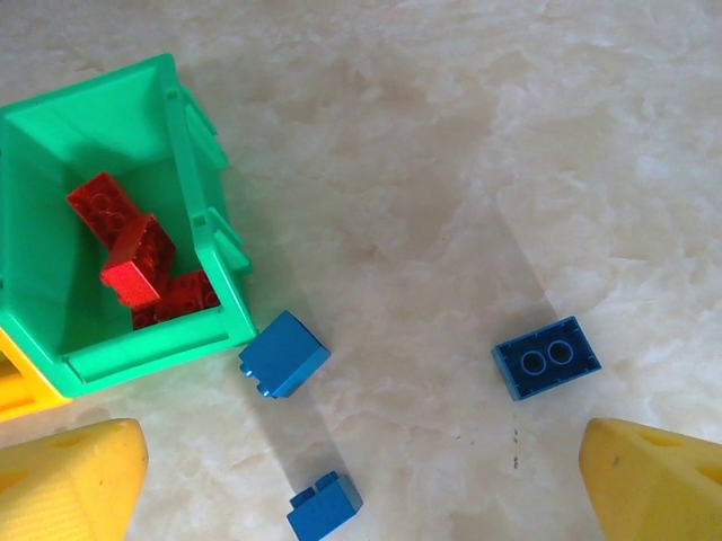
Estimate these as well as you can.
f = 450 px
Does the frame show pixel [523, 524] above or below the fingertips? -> Pixel [523, 524] appears below the fingertips in the frame.
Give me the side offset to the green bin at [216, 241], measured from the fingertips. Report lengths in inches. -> The arm's lateral step to align the jaws with the green bin at [216, 241] is 3.0 inches left.
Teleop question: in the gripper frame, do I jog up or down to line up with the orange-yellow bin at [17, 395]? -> In the end effector's frame, the vertical direction toward the orange-yellow bin at [17, 395] is down.
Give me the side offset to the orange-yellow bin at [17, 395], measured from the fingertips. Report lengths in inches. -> The arm's lateral step to align the jaws with the orange-yellow bin at [17, 395] is 8.0 inches left.
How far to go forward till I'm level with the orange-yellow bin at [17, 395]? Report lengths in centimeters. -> In the gripper's forward direction, the gap from the tips to the orange-yellow bin at [17, 395] measures 13.4 centimeters.
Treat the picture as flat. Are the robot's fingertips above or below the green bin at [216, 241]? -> In the picture, the robot's fingertips are below the green bin at [216, 241].
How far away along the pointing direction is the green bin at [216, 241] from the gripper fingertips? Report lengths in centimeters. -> Moving straight along its axis, the tool tip reaches the level of the green bin at [216, 241] after 15.1 centimeters.
